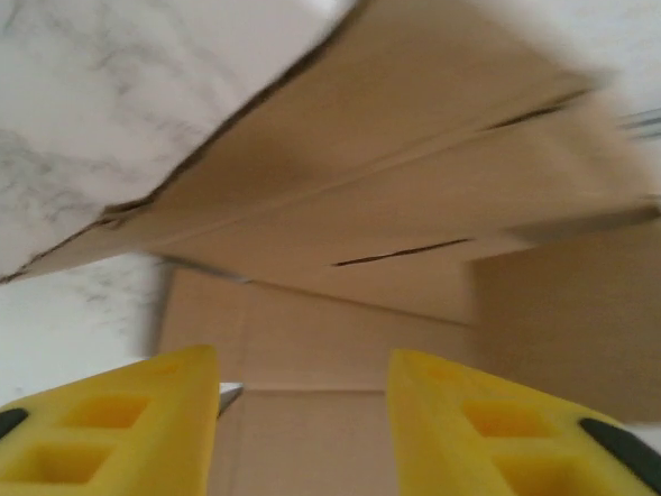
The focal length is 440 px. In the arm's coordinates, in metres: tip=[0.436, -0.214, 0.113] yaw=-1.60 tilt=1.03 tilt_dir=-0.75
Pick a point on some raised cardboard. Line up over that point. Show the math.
Raised cardboard: at (392, 213)
Spot straight below the gripper: (106, 343)
Gap right in the picture ≈ 0.027 m
Gap up in the picture ≈ 0.039 m
Picture right, in the arm's axes = (cos(yaw), sin(yaw)) = (cos(-1.60), sin(-1.60)) = (-0.029, -1.000)
Picture up, in the arm's axes = (-sin(yaw), cos(yaw)) = (1.000, -0.029)
Move = gap right × picture right + gap up × picture up = 0.027 × (-0.029, -1.000) + 0.039 × (1.000, -0.029) = (0.038, -0.028) m
Goal = tip + move = (0.436, -0.214) + (0.038, -0.028) = (0.474, -0.242) m
Length of the move = √(0.038² + (-0.028)²) = 0.047 m
Already lined up (within 0.02 m)? 0.047 ≥ 0.02, so no
